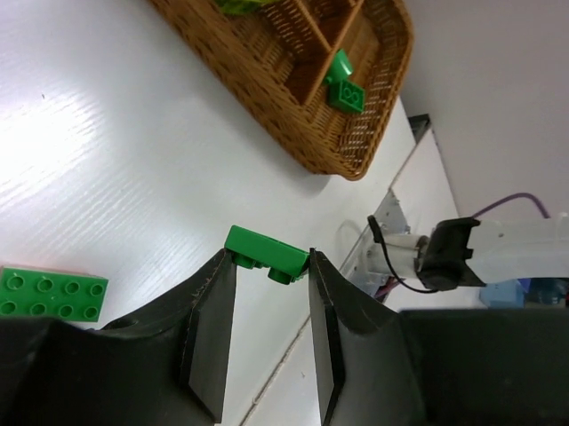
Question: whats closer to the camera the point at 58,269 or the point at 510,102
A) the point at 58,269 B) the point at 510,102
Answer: A)

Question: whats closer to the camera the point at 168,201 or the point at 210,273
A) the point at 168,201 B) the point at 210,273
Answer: B)

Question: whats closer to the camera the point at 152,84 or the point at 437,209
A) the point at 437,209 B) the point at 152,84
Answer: B)

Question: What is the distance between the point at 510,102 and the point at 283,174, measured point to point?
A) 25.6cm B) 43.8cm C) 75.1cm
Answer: B)

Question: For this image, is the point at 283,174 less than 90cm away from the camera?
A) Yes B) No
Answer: A)

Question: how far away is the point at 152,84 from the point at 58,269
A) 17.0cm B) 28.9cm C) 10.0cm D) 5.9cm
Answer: A)

